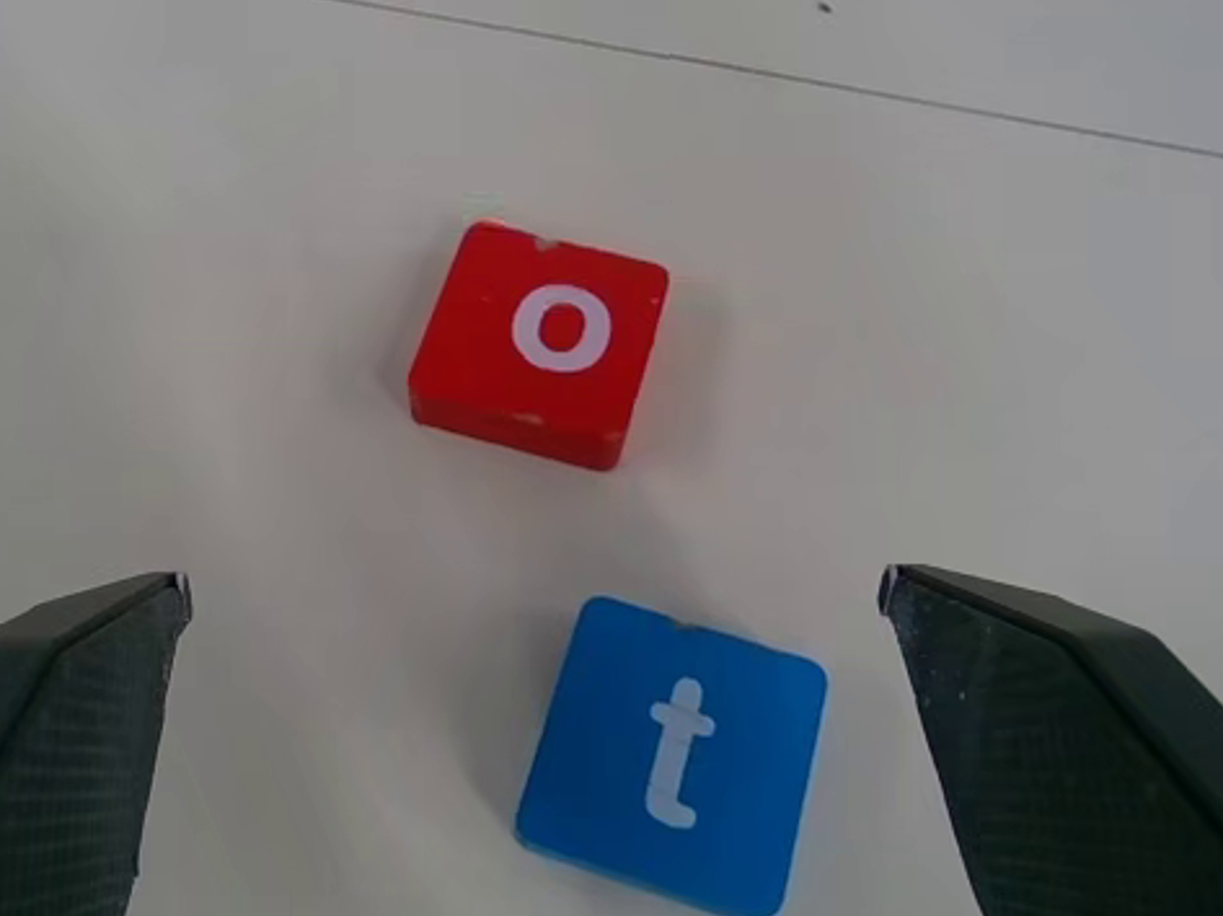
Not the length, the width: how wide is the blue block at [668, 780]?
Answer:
roughly 3.4 cm
